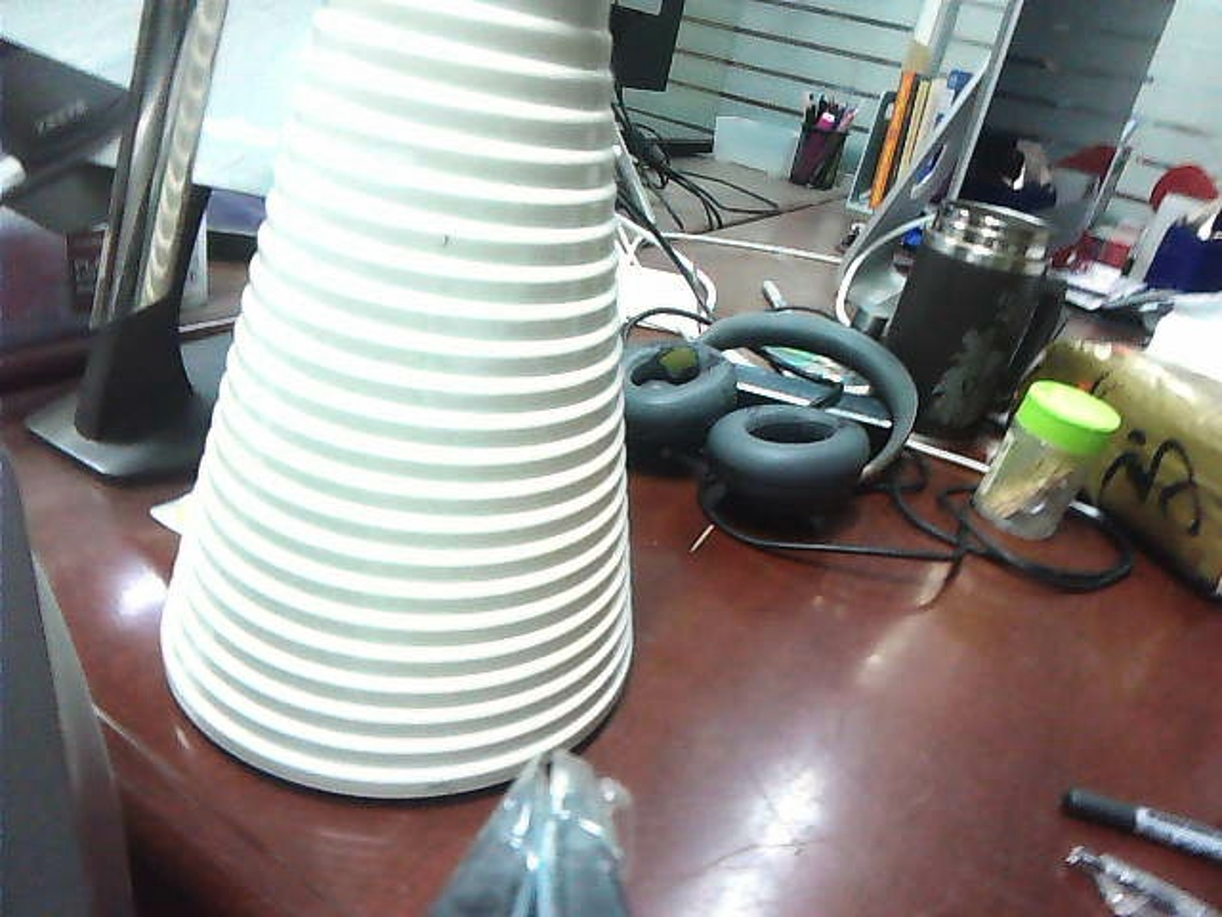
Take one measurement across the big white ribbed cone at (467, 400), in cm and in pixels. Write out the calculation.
True size ≈ 12.2 cm
Edges: (218, 400), (623, 400)
Apparent size = 623 - 218 = 405 px
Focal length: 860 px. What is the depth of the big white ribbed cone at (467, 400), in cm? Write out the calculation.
Distance from the camera = focal length × true size / apparent size = 860 × 12.2 / 405 = 25.9 cm
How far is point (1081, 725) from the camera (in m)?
0.361
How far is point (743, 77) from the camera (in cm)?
182.7
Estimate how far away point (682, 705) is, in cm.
32.6
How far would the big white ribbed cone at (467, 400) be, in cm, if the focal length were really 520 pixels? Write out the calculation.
Distance from the camera = focal length × true size / apparent size = 520 × 12.2 / 405 = 15.7 cm
